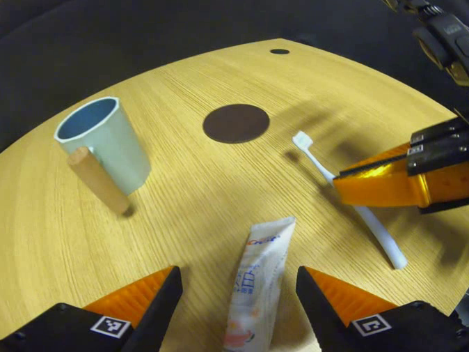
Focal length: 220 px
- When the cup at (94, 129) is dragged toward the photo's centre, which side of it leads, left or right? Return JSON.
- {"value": "right"}
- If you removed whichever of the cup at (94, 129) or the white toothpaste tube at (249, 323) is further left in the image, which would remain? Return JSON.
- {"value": "the white toothpaste tube"}
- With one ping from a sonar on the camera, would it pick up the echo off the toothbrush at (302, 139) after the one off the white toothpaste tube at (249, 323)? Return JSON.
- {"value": "yes"}
